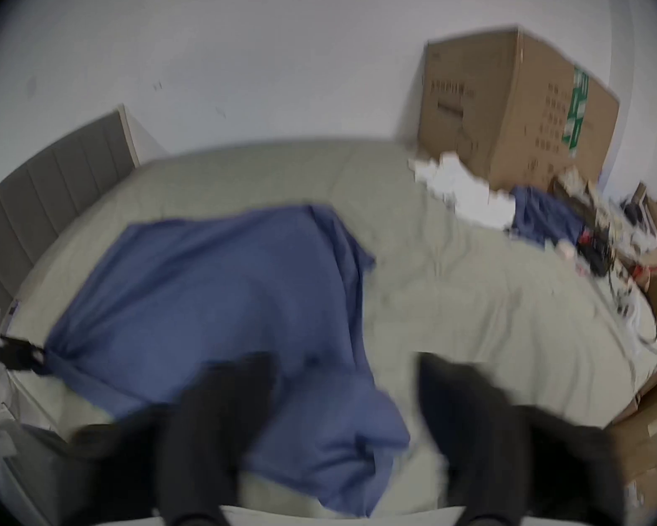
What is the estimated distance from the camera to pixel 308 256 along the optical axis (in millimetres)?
363

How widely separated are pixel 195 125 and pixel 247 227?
939 millimetres

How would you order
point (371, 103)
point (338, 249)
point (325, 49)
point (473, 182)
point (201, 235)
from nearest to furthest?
point (338, 249) → point (201, 235) → point (473, 182) → point (325, 49) → point (371, 103)

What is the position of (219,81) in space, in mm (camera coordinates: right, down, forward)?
(-504, -806, 792)

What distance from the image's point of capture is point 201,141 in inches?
38.82

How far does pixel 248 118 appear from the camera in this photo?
0.932m

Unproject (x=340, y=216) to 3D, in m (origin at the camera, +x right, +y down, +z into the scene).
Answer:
(0.024, -0.094, 0.475)

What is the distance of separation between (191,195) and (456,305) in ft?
2.245

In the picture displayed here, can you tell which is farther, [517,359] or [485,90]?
[485,90]

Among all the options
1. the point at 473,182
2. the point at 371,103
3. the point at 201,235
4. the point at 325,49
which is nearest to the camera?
the point at 201,235

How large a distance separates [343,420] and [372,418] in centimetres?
2.8

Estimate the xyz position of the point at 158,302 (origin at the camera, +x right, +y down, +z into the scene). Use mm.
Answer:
(-271, 64, 315)

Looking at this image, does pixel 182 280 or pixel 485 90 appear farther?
pixel 485 90

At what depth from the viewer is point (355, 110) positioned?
3.001 ft

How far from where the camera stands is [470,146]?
1.814 feet

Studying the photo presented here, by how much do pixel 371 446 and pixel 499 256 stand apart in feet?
1.312

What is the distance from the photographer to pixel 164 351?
25.9 cm

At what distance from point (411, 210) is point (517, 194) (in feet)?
0.910

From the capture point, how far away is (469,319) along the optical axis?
0.291 meters

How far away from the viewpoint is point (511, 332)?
0.875 ft

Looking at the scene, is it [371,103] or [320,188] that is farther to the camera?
[371,103]

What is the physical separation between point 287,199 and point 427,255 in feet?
1.092

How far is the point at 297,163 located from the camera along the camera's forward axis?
0.716 metres
